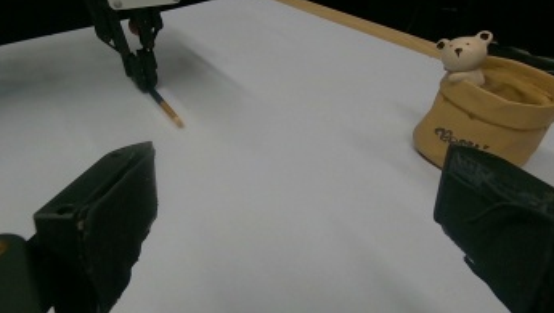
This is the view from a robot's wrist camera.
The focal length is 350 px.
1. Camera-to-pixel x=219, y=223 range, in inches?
Roughly 9.7 inches
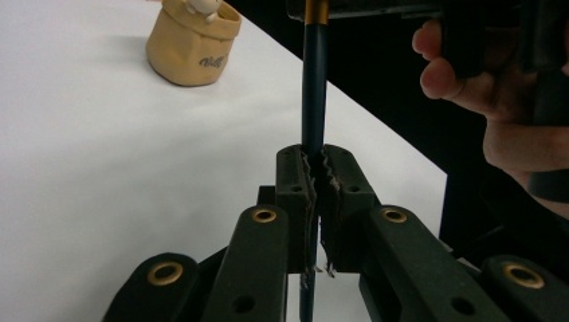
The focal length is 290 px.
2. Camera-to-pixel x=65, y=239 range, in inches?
Roughly 6.1 inches
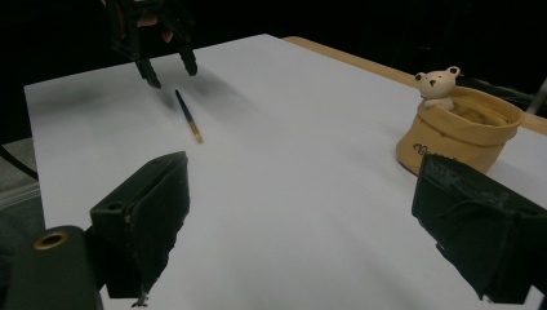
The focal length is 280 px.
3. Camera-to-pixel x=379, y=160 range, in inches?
Roughly 12.1 inches
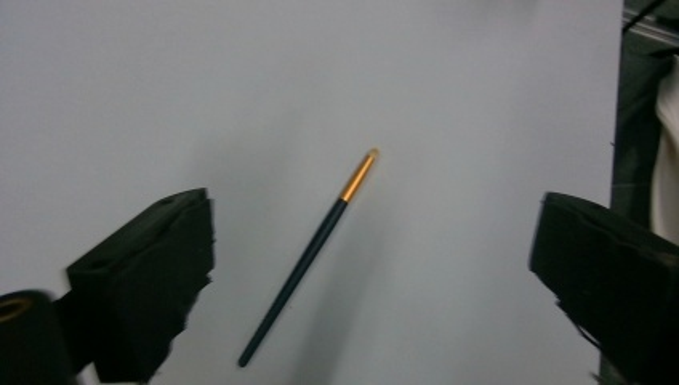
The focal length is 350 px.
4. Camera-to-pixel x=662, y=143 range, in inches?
Roughly 10.9 inches
